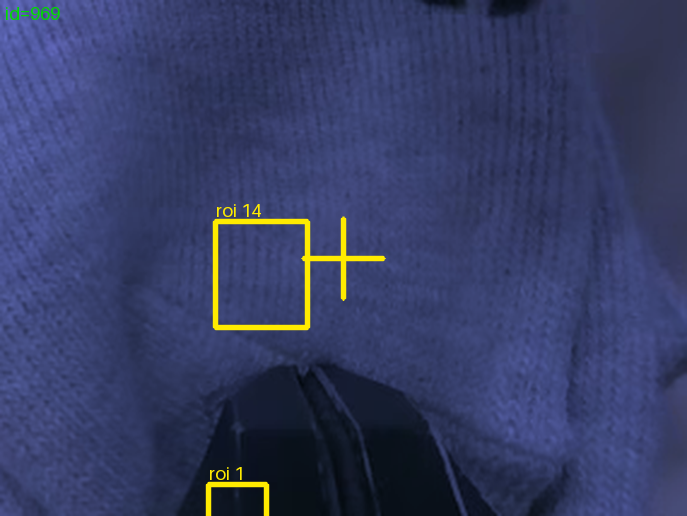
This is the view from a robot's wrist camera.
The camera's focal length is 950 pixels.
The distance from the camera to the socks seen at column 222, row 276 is 0.100 meters.
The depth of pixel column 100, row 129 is 0.098 meters.
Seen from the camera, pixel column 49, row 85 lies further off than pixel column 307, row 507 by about 0.029 meters.
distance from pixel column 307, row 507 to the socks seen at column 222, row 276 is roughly 0.037 meters
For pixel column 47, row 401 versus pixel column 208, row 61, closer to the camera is pixel column 47, row 401.
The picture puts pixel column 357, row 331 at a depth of 0.099 meters.
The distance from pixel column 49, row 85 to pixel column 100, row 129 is 0.007 meters.
